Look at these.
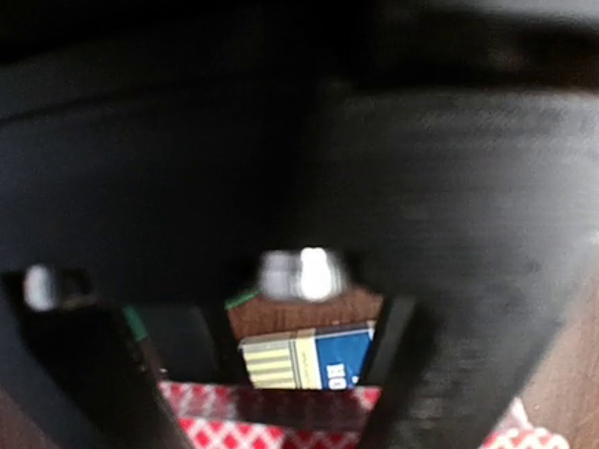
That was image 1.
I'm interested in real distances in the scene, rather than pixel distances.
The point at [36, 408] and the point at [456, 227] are 41 millimetres apart.
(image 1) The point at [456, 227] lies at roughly 27 millimetres from the camera.
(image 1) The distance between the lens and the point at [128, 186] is 29 millimetres.
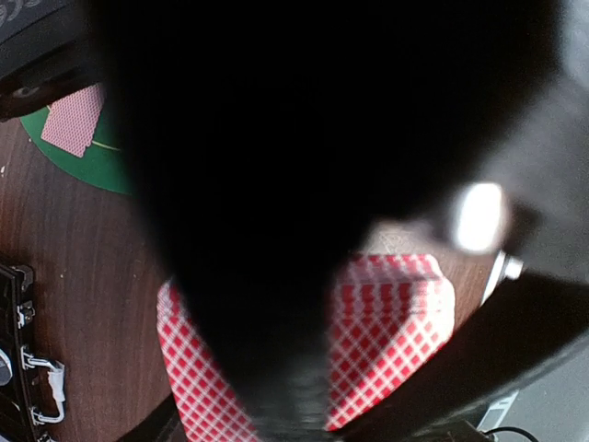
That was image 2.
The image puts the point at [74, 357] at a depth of 255 millimetres.
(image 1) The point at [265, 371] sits 195 millimetres from the camera.
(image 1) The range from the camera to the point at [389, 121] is 26 millimetres.
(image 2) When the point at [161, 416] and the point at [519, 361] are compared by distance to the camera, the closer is the point at [519, 361].
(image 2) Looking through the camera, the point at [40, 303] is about 244 millimetres away.
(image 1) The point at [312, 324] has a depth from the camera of 213 millimetres.
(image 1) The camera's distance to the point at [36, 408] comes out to 38 millimetres.
